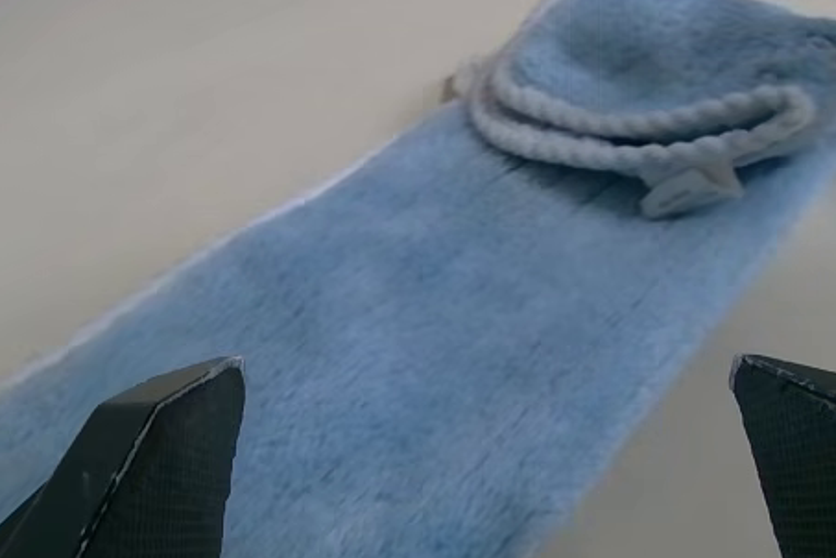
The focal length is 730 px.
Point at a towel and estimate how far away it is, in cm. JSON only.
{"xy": [456, 326], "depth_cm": 16.9}
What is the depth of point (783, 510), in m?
0.090
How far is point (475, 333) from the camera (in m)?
0.168
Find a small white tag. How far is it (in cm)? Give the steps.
Position in the image: (694, 187)
Edge pixels: (641, 205), (734, 176)
Apparent size = √((734 - 641)² + (205 - 176)²) = 97 px
True size ≈ 2.8 cm
Distance from the camera = focal length × true size / apparent size = 730 × 2.8 / 97 = 21.1 cm
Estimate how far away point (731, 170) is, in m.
0.205
